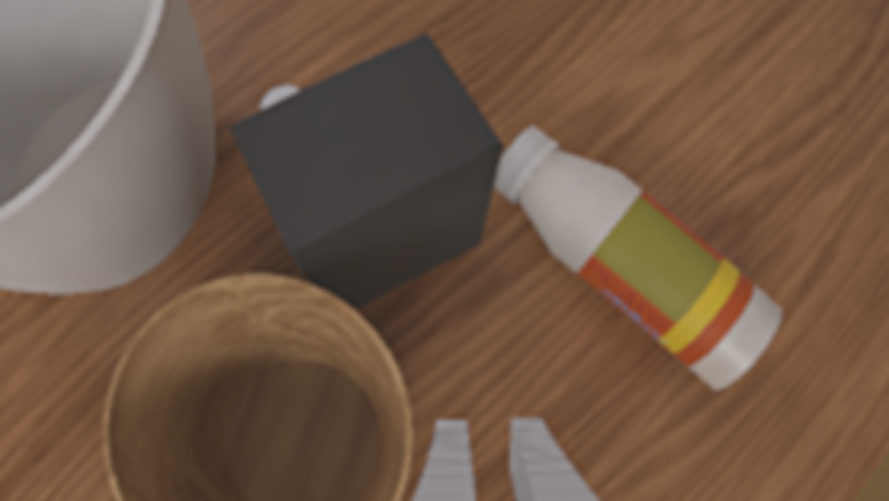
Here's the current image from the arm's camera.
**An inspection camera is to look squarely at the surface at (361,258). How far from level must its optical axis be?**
around 0°

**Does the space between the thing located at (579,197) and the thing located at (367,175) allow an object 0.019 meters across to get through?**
no

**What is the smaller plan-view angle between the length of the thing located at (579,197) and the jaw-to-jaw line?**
around 41°

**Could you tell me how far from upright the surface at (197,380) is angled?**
around 9°

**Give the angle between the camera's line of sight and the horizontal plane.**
around 72°

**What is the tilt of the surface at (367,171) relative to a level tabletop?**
around 0°

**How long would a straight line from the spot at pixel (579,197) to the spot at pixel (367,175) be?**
around 0.091 meters

